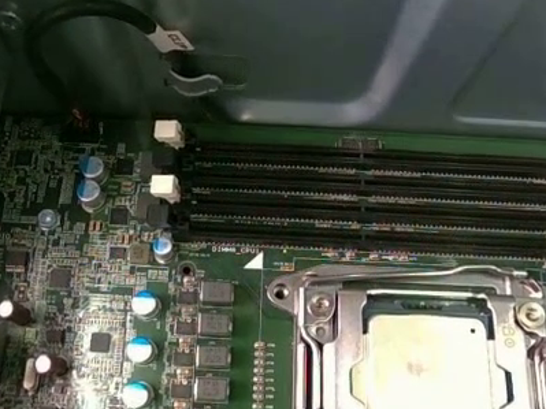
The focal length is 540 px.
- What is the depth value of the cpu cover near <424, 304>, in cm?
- 18.2 centimetres
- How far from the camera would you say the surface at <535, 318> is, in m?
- 0.181 metres
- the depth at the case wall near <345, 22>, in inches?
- 6.3 inches
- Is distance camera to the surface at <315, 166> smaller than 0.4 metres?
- yes
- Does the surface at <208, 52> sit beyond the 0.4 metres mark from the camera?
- no
